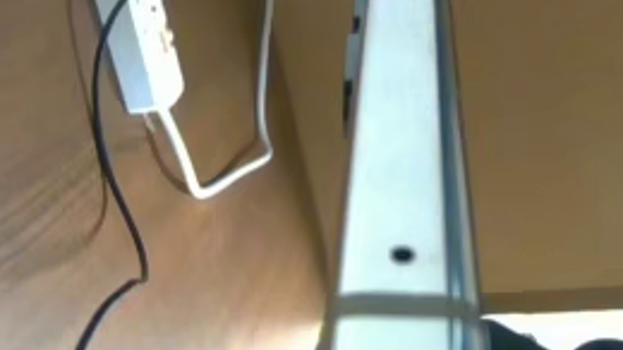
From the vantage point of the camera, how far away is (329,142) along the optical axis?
0.991 metres

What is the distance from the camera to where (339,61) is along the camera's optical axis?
94.7 centimetres

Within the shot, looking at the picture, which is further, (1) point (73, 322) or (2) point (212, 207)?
(2) point (212, 207)

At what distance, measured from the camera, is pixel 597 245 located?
3.121 ft

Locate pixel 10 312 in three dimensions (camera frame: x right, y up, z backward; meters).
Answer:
(-0.156, -0.071, -0.437)

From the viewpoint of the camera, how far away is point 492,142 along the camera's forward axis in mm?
934

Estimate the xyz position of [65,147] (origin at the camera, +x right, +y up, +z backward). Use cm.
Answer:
(-15.0, 1.8, -50.4)

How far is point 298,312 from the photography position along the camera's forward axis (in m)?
0.919

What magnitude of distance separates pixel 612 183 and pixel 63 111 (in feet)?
2.177

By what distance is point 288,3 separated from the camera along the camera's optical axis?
93.7cm

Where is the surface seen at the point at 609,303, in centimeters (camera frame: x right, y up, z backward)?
(37.9, -16.3, -96.4)

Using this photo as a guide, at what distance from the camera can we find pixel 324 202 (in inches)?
40.58

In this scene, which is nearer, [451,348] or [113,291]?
[451,348]

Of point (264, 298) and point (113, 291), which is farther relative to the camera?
point (264, 298)

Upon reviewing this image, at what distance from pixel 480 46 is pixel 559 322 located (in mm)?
375

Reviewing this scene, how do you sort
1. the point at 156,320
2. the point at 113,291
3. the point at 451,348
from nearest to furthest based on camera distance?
the point at 451,348, the point at 113,291, the point at 156,320

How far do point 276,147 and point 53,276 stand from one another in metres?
0.453

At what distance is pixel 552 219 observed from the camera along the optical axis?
0.953 m

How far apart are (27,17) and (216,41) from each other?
302mm

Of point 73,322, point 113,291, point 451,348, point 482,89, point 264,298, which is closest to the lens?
point 451,348

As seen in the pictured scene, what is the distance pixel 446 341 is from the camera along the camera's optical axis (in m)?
0.067

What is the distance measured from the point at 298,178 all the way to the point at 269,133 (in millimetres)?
107

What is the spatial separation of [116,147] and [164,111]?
59 mm
